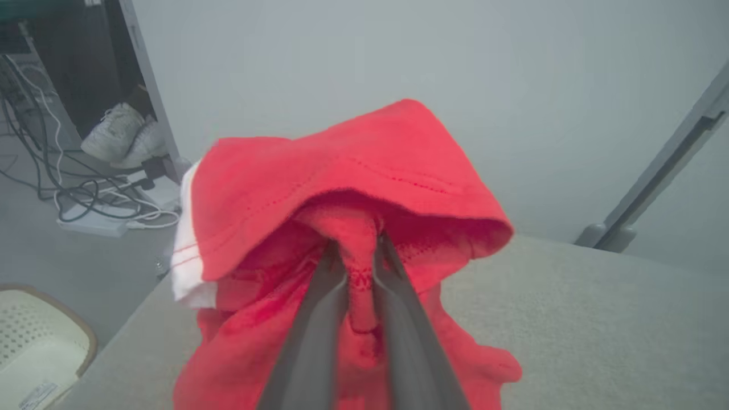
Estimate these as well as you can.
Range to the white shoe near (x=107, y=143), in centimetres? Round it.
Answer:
86 centimetres.
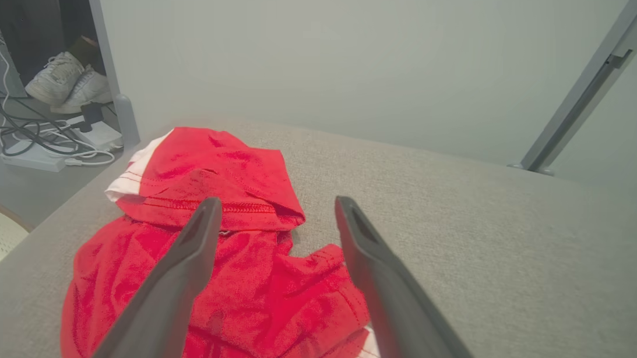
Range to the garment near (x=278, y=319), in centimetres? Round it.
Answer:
16 centimetres.
